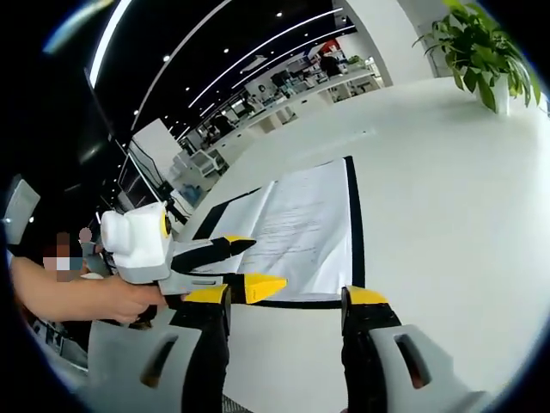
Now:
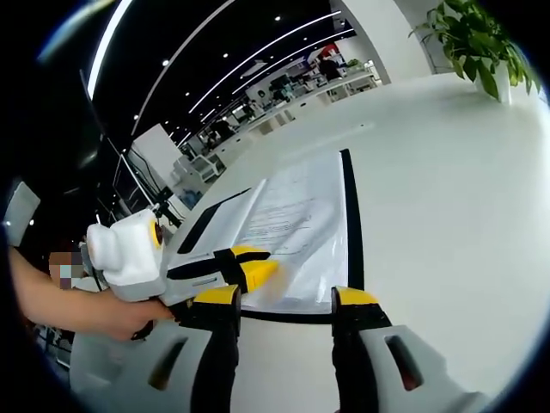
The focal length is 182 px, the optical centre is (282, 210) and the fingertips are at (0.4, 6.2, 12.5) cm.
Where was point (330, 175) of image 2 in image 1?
[336, 181]
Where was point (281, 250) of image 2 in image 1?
[294, 248]
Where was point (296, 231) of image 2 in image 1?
[306, 230]
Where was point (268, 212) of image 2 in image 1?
[279, 213]
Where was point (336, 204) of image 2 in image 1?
[342, 207]
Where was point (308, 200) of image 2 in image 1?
[317, 203]
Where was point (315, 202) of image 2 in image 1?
[323, 205]
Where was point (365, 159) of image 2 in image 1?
[368, 164]
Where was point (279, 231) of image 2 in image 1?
[290, 229]
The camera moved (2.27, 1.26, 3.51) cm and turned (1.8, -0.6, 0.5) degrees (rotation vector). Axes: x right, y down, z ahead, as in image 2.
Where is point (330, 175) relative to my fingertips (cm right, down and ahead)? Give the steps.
Same point in image 1: (336, 181)
Lens distortion: small
With the camera's turn undone = (336, 181) rotated by (-1.8, 0.6, -0.5) degrees = (338, 186)
Parallax in y = 186 − 175 = 11 px
Pixels from centre = 186 − 210 = -24 px
Depth = (focal length × move down − pixels from centre × move ahead) ÷ parallax = (182 × 1.26 − (-24) × 3.51) ÷ 11 = (229.32 − (-84.24)) ÷ 11 = 313.56 ÷ 11 = 28.5 cm
Right of the camera ≈ 7.8 cm
Down from the camera ≈ -5.7 cm
From the fingertips = (right, down, depth) − fingertips = (7.8, -5.7, 28.5) − (0.4, 6.2, 12.5) = (7.4, -11.9, 16.0) cm
Between the fingers? no
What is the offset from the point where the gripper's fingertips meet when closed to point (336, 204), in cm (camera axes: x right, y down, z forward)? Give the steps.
Same point in image 1: (342, 207)
Lens distortion: small
With the camera's turn undone = (342, 207) rotated by (-1.8, 0.6, -0.5) degrees = (344, 212)
Parallax in x = 344 − 336 = 8 px, too small to triangulate
Depth ≈ 22.8 cm
Right of the camera ≈ 7.0 cm
Down from the camera ≈ -0.7 cm
From the fingertips = (right, down, depth) − fingertips = (7.0, -0.7, 22.8) − (0.4, 6.2, 12.5) = (6.6, -6.9, 10.3) cm
Between the fingers? no
